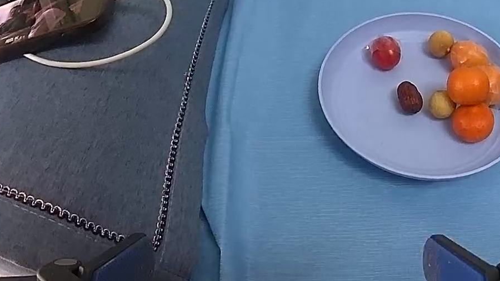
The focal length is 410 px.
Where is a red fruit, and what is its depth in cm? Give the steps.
Pixel: (385, 51)
Edges: (380, 36), (390, 69)
Size in the image = sqrt((390 - 380)^2 + (69 - 36)^2) = 34 px
True size ≈ 3.4 cm
Depth = focal length * true size / size in the image = 410 * 3.4 / 34 = 41.0 cm
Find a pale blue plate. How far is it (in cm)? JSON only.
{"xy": [419, 146], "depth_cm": 34.9}
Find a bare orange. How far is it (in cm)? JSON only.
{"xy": [468, 86], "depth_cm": 32.5}
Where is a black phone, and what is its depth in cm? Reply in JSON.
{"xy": [45, 16], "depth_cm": 27.2}
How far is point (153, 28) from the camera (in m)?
0.31
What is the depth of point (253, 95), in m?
0.41
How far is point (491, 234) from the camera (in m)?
0.29
